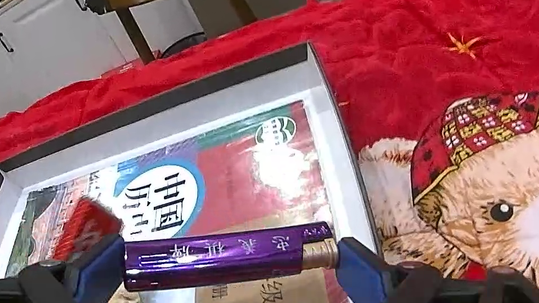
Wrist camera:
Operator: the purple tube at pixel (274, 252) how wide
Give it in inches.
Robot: 0.7 in wide.
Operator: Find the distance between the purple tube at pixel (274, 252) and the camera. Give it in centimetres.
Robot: Its depth is about 14.0 cm.
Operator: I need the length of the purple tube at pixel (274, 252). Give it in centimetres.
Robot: 6.0 cm.
